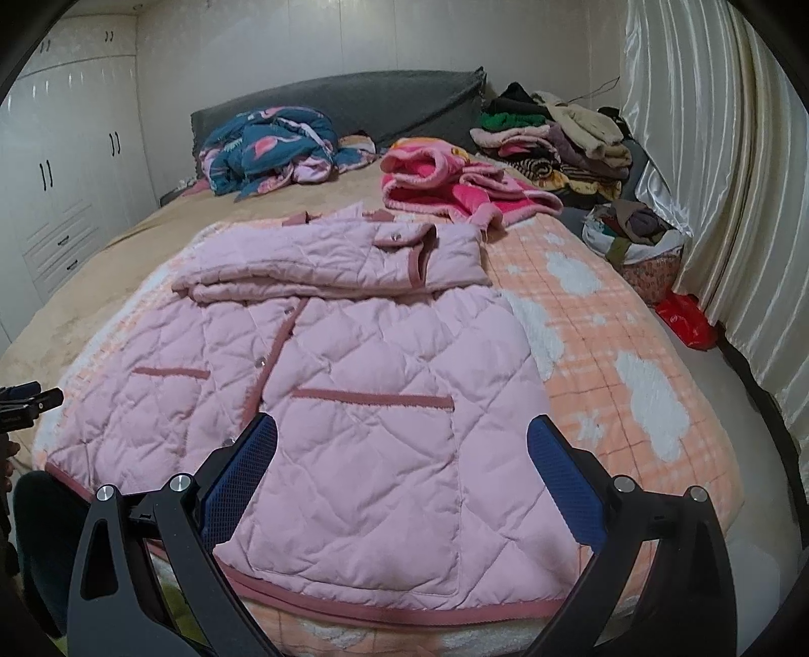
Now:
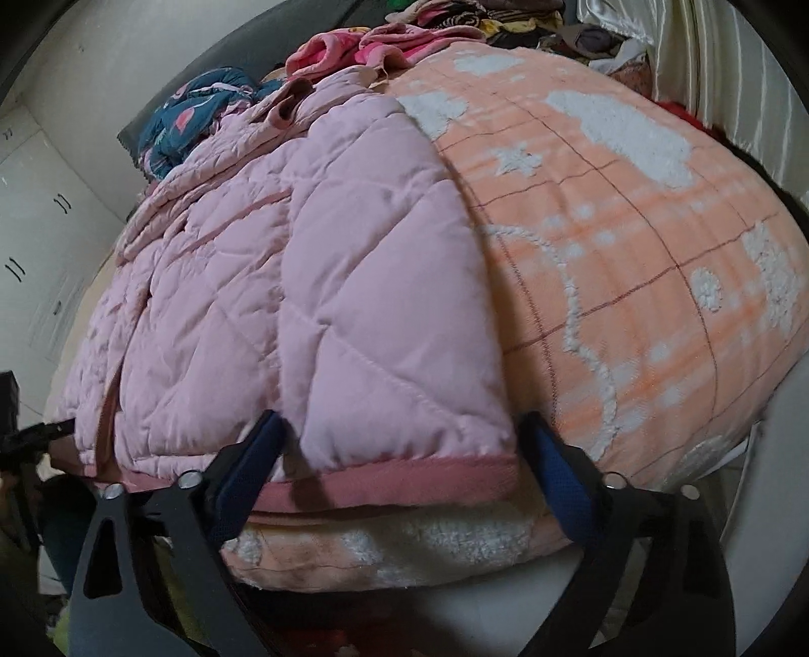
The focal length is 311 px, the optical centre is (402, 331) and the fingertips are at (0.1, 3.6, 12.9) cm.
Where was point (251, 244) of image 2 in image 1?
[431, 449]
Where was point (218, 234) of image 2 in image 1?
[376, 403]
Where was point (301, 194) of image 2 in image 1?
[467, 416]
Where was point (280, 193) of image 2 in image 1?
[443, 399]
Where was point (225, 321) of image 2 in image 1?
[422, 512]
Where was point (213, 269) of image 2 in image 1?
[382, 445]
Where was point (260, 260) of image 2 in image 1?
[440, 467]
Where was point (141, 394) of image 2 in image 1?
[301, 532]
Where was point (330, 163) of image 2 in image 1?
[492, 400]
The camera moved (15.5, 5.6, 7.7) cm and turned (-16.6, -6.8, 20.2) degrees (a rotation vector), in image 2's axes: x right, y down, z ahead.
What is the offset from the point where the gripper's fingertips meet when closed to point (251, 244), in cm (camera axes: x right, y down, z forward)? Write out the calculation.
In image 1: (431, 449)
Lens distortion: too large to triangulate
Depth by eye ≈ 16.3 cm
Right of the camera ≈ -8.9 cm
Down from the camera ≈ -5.1 cm
Offset = (right, down, depth) - fingertips = (-8.9, -5.1, 16.3) - (0.1, 3.6, 12.9) = (-9.0, -8.7, 3.4) cm
Between the fingers? no
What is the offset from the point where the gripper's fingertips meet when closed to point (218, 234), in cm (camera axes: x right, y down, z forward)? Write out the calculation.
In image 1: (376, 403)
Lens distortion: too large to triangulate
Depth by eye ≈ 19.8 cm
Right of the camera ≈ -14.1 cm
Down from the camera ≈ -7.4 cm
Offset = (right, down, depth) - fingertips = (-14.1, -7.4, 19.8) - (0.1, 3.6, 12.9) = (-14.2, -11.0, 6.9) cm
Between the fingers? no
